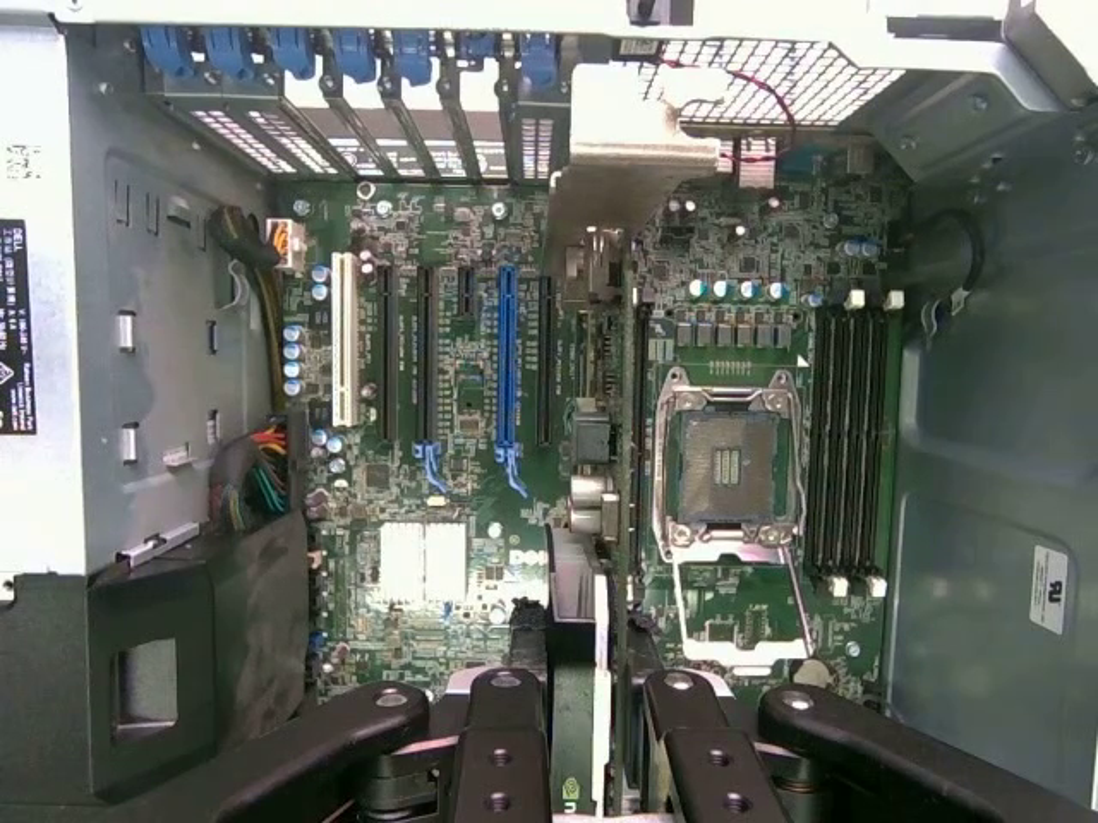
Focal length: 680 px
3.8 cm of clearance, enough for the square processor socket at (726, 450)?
no
